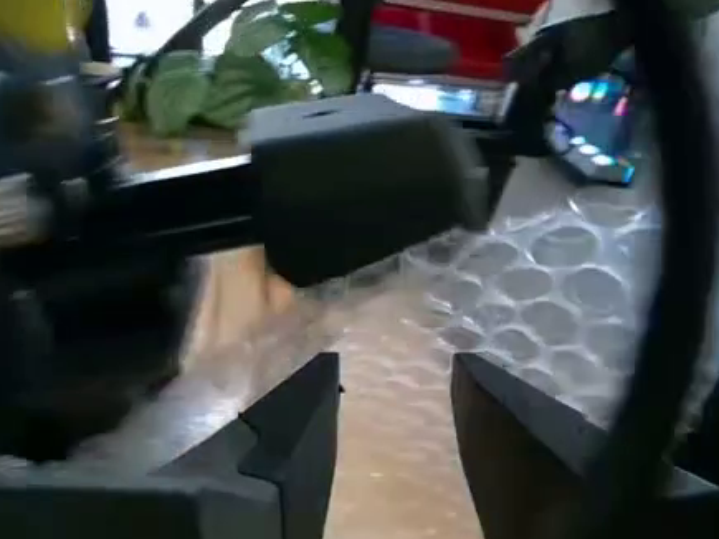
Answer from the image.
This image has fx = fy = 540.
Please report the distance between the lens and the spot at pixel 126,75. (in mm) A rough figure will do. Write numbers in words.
Four hundred ninety-five millimetres
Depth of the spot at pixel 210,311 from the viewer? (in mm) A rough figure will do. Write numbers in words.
Three hundred forty-five millimetres
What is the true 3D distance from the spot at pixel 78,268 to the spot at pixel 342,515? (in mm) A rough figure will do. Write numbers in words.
One hundred eighty-four millimetres
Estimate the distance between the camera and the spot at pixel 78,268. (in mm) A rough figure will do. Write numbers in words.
One hundred one millimetres
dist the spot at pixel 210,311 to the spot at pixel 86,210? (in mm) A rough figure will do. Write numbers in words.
Two hundred fifty-four millimetres
